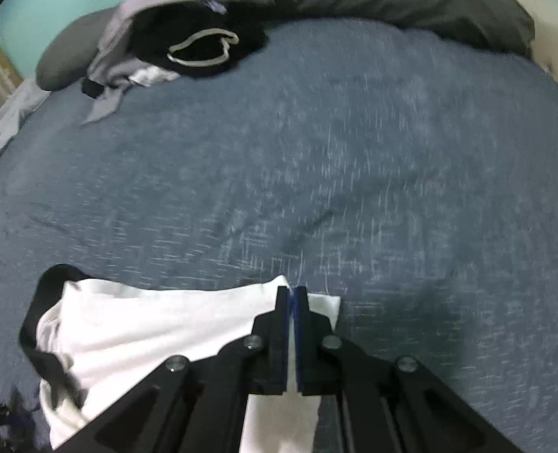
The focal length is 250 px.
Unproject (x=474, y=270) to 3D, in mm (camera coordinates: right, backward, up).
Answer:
(152, -142, -34)

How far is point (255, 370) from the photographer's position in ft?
0.23

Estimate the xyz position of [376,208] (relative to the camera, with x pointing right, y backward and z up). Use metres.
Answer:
(0.076, -0.180, 0.014)

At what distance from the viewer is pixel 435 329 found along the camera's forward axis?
13.0 cm

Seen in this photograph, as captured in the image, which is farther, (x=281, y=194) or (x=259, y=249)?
(x=281, y=194)

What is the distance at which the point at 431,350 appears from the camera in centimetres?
12.4

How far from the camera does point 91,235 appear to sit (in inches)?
8.12

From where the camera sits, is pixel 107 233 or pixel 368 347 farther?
pixel 107 233

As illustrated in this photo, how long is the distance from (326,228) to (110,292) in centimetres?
16.9

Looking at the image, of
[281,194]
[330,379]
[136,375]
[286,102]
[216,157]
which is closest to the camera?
[330,379]

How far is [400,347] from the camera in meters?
0.13

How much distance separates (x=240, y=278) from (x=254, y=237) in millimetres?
33

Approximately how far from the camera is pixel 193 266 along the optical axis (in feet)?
0.58

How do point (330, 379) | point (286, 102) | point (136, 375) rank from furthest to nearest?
1. point (286, 102)
2. point (136, 375)
3. point (330, 379)

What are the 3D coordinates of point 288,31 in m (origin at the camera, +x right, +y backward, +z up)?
(0.015, -0.408, 0.429)

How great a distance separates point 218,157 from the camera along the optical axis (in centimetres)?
23.0

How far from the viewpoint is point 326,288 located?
156 mm

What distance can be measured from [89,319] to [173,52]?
0.44 metres

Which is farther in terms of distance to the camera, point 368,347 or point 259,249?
point 259,249

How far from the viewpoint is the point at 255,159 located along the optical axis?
22.2cm

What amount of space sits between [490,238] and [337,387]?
0.19 meters

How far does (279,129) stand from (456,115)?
230mm

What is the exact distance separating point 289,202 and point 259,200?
2.5cm
